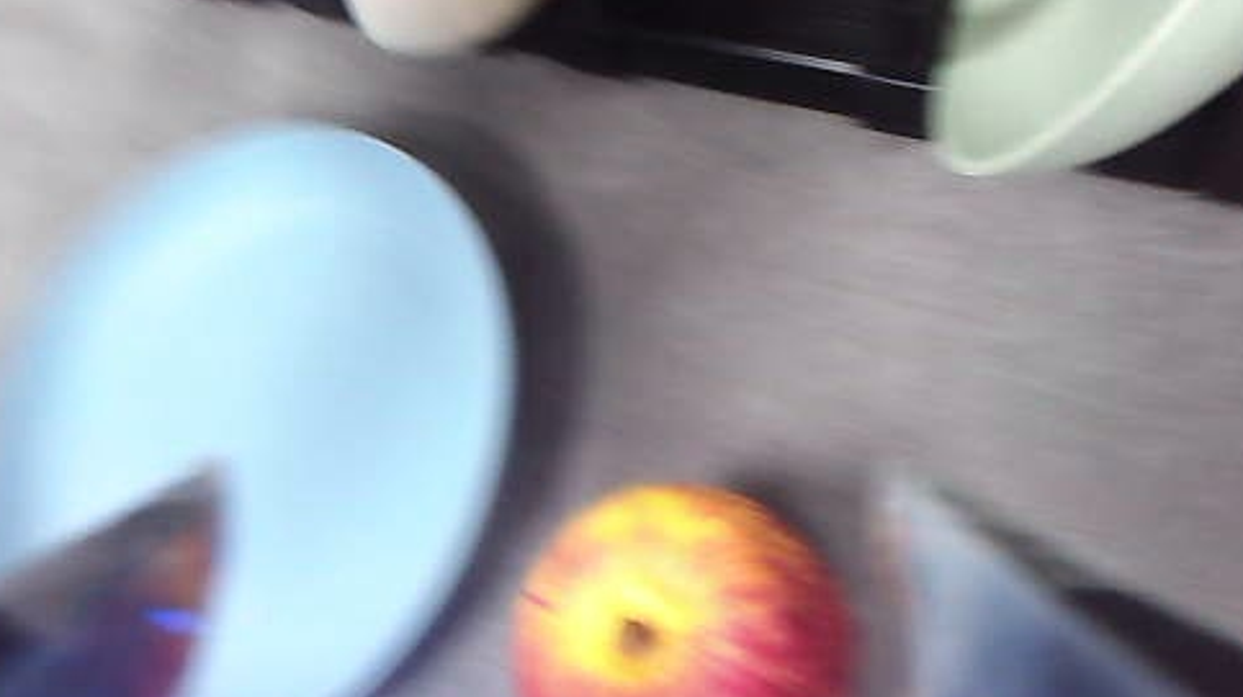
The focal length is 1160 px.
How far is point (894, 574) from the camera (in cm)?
28.4
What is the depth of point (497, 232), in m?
0.370
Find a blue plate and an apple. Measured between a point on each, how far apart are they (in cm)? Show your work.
Blue plate: at (243, 430), depth ≈ 37.8 cm
Apple: at (683, 651), depth ≈ 23.7 cm
Offset in the image plane ≈ 13.1 cm
Depth offset = 37.8 - 23.7 = 14.1 cm
Total distance = √(offset in the image plane² + depth offset²) = √(13.1² + 14.1²) = 19.2 cm
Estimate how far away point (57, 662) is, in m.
0.091
